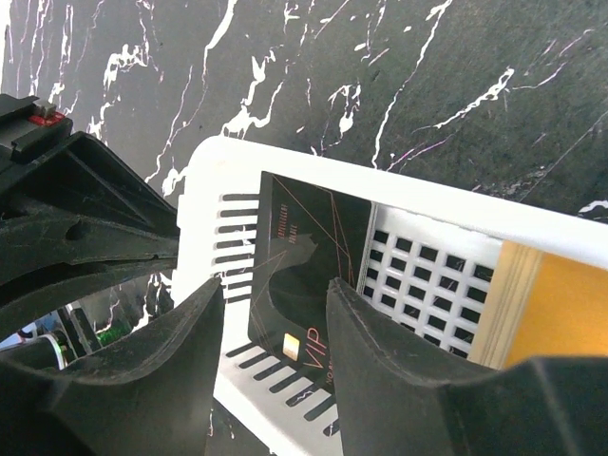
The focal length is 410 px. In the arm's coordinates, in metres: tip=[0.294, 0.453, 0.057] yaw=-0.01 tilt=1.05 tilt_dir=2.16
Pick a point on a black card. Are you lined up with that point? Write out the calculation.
Black card: at (313, 225)
Where the gripper would land if lowered straight down: (315, 276)
Error right in the image ≈ 0.002 m
Error up in the image ≈ 0.020 m
Image right, in the arm's axes = (cos(yaw), sin(yaw)) = (cos(-0.01), sin(-0.01)) = (1.000, -0.010)
Image up, in the arm's axes = (-sin(yaw), cos(yaw)) = (0.010, 1.000)
Move = error right × image right + error up × image up = 0.002 × (1.000, -0.010) + 0.020 × (0.010, 1.000) = (0.002, 0.020) m
New position = tip + move = (0.294, 0.453) + (0.002, 0.020) = (0.296, 0.473) m
Distance to move = √(0.002² + 0.020²) = 0.02010 m
Lined up (within 0.02 m)? 0.02010 ≥ 0.02, so no
